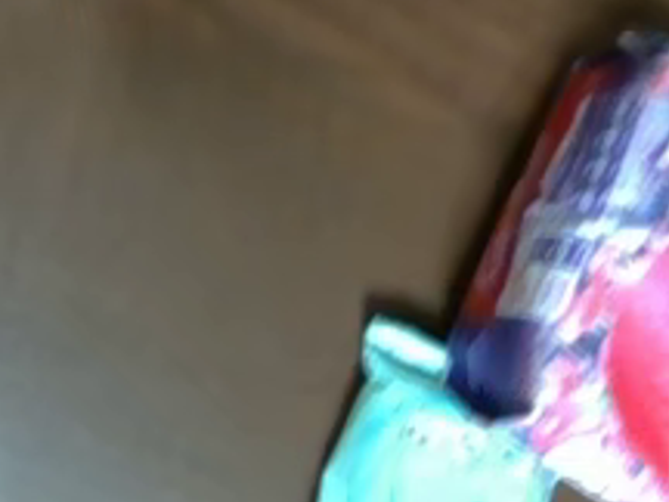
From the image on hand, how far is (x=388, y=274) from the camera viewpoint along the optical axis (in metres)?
0.332

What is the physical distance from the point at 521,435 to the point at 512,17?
140 millimetres

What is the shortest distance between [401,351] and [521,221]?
55 millimetres

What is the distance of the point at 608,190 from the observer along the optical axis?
286 mm

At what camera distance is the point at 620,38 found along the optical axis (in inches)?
13.62

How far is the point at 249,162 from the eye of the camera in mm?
317

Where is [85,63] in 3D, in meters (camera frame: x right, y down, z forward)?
(-0.077, -0.058, 0.302)

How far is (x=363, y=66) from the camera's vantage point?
0.324 m

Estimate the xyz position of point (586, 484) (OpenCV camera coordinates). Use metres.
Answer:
(0.068, 0.063, 0.285)

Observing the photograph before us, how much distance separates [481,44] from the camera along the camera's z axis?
334mm

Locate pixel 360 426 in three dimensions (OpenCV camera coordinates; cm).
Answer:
(0.7, 5.3, 31.5)

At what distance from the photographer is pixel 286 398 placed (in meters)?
0.327

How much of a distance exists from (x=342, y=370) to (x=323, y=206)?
0.054m

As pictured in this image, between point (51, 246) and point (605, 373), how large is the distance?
0.540 feet

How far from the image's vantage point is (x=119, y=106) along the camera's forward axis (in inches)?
12.02

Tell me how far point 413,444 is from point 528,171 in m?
0.091

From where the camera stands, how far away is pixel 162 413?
0.317m

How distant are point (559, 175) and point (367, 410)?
92 mm
